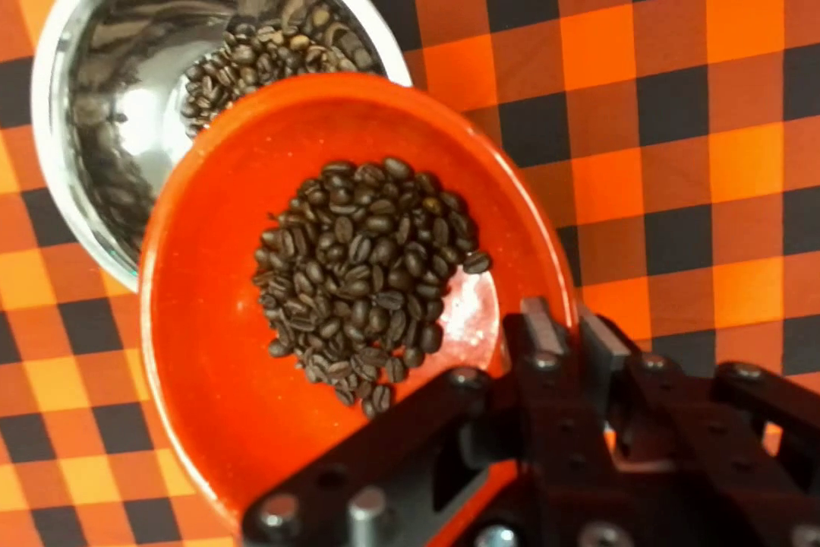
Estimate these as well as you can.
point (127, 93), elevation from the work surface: 3.7 centimetres.
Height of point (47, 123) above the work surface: 7.5 centimetres.
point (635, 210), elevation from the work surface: 0.0 centimetres.
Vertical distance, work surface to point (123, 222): 6.4 centimetres.
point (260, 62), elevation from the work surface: 1.8 centimetres.
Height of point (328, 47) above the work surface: 2.3 centimetres.
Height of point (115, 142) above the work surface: 4.5 centimetres.
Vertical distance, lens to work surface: 35.0 centimetres.
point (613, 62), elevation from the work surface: 0.0 centimetres.
